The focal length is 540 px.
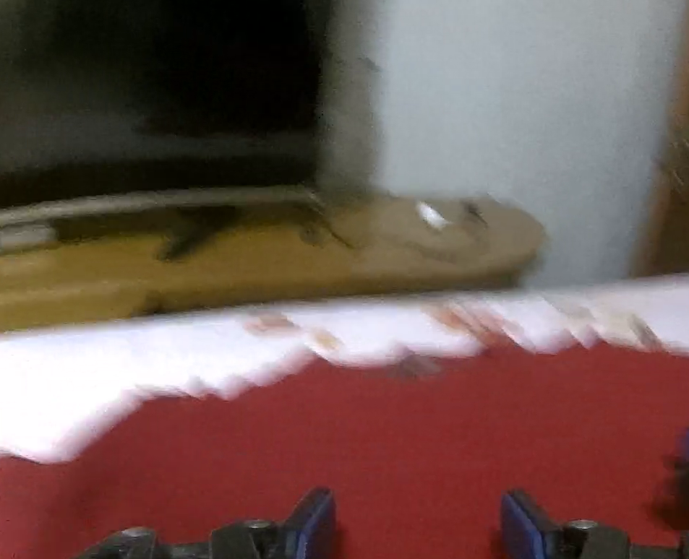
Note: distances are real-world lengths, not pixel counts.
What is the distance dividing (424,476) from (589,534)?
126mm

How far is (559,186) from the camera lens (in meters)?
1.24

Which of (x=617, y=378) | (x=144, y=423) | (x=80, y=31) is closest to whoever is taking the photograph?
(x=144, y=423)

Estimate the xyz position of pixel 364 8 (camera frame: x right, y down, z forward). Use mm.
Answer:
(20, -529, 958)

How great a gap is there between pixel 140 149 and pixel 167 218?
11.9 cm

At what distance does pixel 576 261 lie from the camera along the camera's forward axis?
134.2 cm

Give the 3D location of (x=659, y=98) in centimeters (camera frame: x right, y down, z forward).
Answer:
(79.5, -51.7, 120.6)

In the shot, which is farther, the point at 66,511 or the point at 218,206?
the point at 218,206

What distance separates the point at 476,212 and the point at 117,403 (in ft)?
2.95

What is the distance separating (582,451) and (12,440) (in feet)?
0.88

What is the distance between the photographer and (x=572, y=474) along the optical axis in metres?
0.21

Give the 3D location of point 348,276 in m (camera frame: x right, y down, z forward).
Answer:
(0.004, -0.003, 0.677)

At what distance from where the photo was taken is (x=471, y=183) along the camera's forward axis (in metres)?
1.17

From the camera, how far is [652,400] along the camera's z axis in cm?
26.4

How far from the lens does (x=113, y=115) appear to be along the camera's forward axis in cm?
66.1

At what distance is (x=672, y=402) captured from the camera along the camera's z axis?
0.26 meters

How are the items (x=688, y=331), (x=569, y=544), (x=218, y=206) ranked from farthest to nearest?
(x=218, y=206) → (x=688, y=331) → (x=569, y=544)

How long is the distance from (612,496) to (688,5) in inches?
57.90

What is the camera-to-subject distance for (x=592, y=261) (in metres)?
1.36

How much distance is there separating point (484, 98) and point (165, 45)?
2.293ft

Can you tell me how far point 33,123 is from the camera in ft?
2.05

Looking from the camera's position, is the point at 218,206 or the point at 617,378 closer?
the point at 617,378

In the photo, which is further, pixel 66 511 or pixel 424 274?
pixel 424 274
